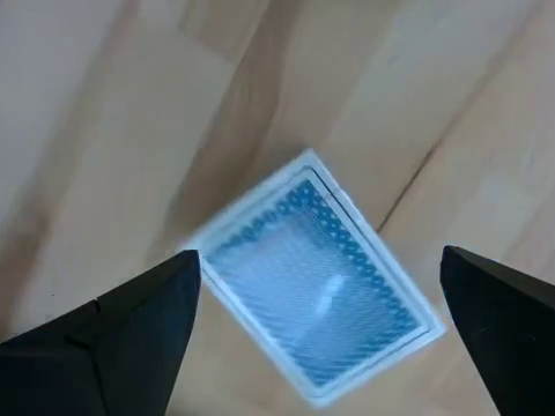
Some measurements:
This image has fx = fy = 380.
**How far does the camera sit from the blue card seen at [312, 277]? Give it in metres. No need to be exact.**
0.15 m.

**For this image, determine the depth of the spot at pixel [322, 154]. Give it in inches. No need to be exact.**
6 in.

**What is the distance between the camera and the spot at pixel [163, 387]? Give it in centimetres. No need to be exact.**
8 cm.

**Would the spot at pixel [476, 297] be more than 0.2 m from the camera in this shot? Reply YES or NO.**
NO.

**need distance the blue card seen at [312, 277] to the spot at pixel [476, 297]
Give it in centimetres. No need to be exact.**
7 cm.

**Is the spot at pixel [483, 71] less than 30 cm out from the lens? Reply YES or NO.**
YES.

